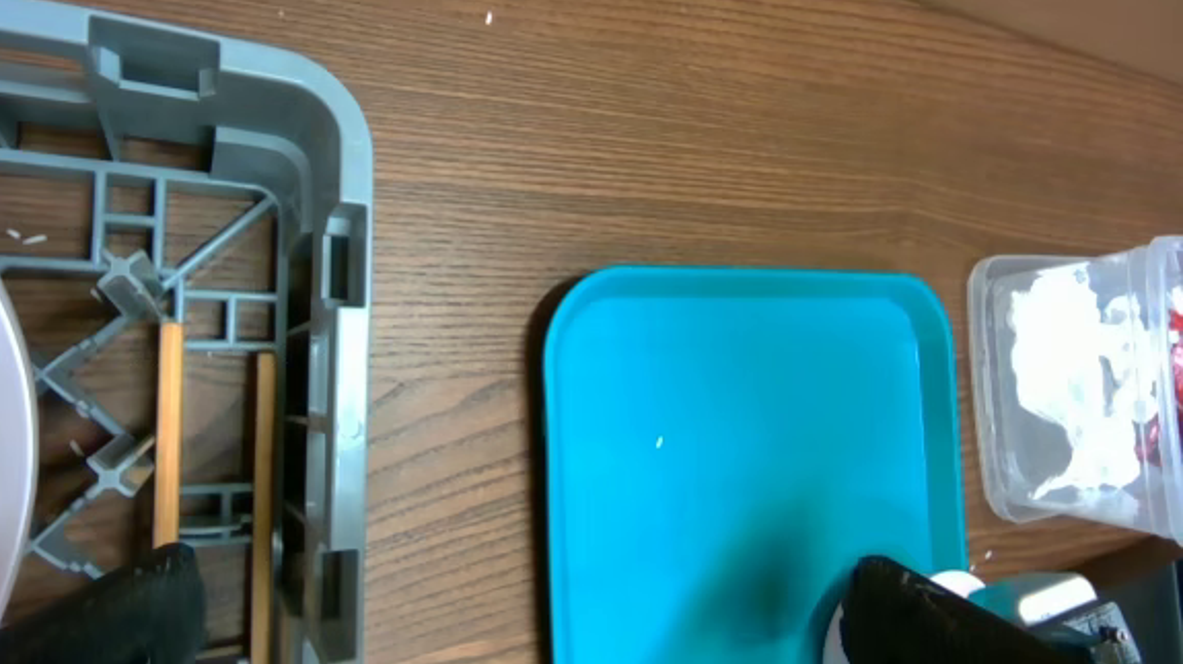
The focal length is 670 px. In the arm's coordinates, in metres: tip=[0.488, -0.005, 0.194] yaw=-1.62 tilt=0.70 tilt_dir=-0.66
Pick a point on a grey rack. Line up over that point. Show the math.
Grey rack: pixel (175, 85)
Where the gripper would land: (367, 497)
Error right in the image ≈ -0.054 m
Error up in the image ≈ 0.114 m
Image right, in the arm's axes = (cos(yaw), sin(yaw)) = (cos(-1.62), sin(-1.62)) = (-0.049, -0.999)
Image up, in the arm's axes = (-sin(yaw), cos(yaw)) = (0.999, -0.049)
Move = error right · image right + error up · image up = -0.054 · (-0.049, -0.999) + 0.114 · (0.999, -0.049) = (0.117, 0.048) m
Goal = tip + move = (0.488, -0.005) + (0.117, 0.048) = (0.605, 0.043) m
Length of the move = √(0.117² + 0.048²) = 0.126 m
Lined up already (within 0.02 m)? 0.126 ≥ 0.02, so no
